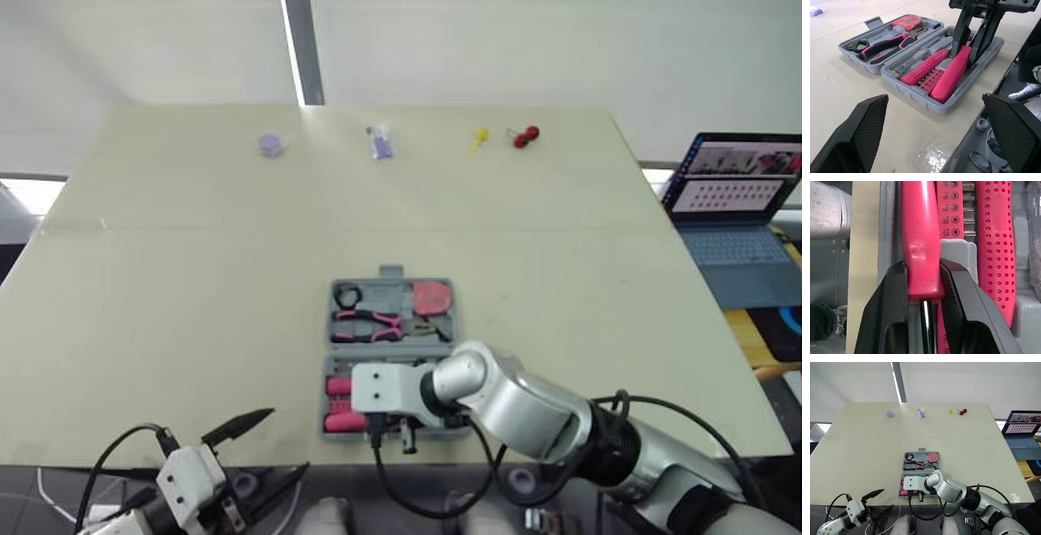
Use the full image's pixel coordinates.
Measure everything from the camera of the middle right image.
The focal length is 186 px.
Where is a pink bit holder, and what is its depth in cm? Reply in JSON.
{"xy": [945, 201], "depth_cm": 11.5}
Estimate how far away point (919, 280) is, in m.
0.086
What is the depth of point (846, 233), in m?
0.302
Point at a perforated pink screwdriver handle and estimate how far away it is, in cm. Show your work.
Pixel: (994, 229)
Edges: (978, 245), (1014, 244)
Apparent size = √((1014 − 978)² + (245 − 244)²) = 36 px
Actual size ≈ 2.1 cm
Distance = focal length × actual size ÷ apparent size = 186 × 2.1 ÷ 36 = 10.9 cm
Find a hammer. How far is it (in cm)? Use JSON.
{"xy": [919, 254], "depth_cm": 9.1}
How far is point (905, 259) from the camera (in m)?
0.094
